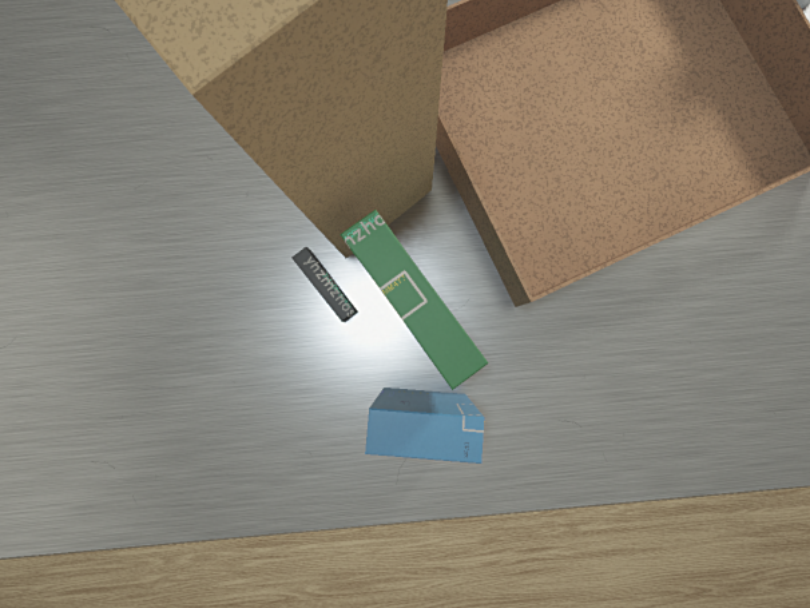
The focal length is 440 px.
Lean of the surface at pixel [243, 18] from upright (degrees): 90 deg
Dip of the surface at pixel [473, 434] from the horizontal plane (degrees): 0 deg
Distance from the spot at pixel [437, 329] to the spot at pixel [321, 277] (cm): 14.0cm
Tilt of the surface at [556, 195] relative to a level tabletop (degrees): 0 deg
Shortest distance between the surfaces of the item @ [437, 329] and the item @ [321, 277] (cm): 2.4cm
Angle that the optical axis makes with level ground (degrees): 85 deg
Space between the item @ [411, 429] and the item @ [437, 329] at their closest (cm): 1.5cm
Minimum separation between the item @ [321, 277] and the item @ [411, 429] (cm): 5.7cm
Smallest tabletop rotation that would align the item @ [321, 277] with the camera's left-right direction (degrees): 52 deg
